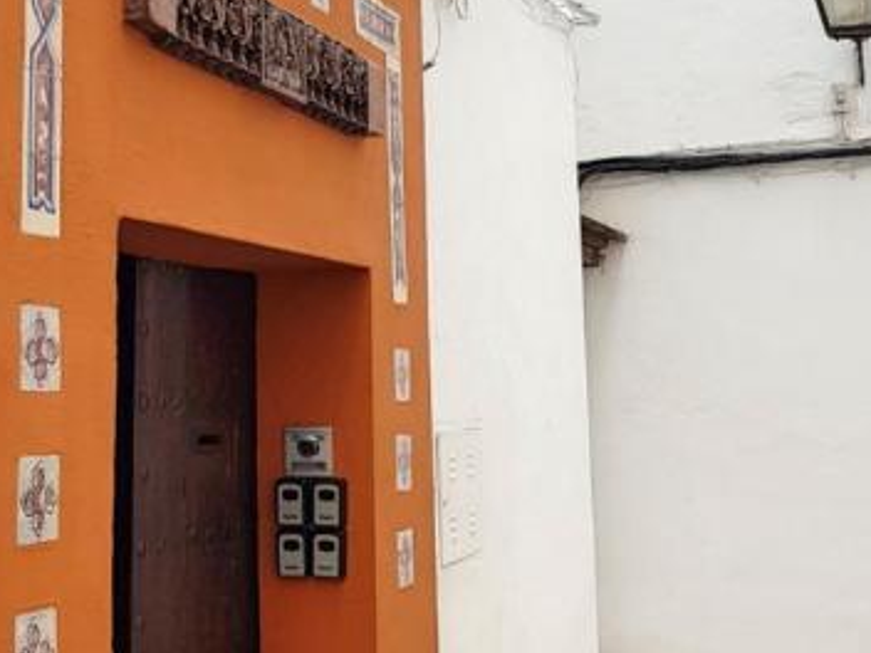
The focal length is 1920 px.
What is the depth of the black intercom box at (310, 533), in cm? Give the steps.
Endpoints: (309, 472), (309, 581)
Physical size ≈ 24.8 cm
Apparent size = 581 - 472 = 109 px
Depth = focal length × physical size / apparent size = 1920 × 24.8 / 109 = 436.8 cm
